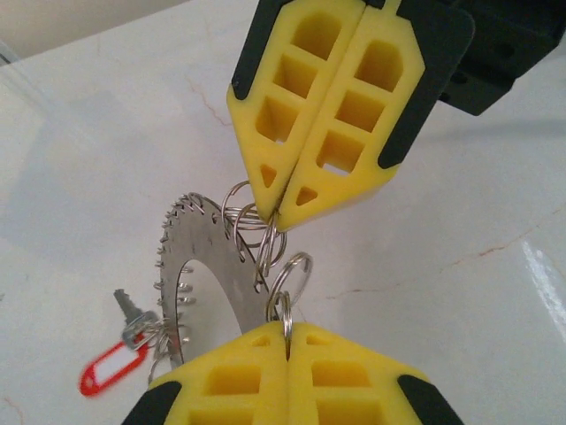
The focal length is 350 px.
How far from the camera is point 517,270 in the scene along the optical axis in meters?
0.183

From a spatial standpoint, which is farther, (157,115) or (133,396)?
(157,115)

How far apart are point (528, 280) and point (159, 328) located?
0.215 m

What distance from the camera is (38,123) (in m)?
0.418

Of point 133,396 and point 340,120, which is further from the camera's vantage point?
point 133,396

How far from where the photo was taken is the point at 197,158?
0.302 m

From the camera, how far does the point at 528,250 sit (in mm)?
187

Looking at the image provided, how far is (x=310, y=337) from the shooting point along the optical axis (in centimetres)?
8.2

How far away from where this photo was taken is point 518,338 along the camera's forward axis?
16.7cm

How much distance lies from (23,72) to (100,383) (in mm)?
513

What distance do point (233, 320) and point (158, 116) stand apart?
0.772 feet

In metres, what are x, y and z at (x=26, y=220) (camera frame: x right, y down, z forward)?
(-0.243, 0.008, 0.325)

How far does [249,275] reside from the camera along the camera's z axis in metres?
0.110

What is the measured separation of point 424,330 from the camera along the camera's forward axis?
18.1cm

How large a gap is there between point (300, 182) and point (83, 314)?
228 mm

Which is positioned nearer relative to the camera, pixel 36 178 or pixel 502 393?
pixel 502 393

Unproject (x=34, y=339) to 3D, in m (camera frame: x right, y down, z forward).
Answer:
(-0.180, 0.092, 0.249)
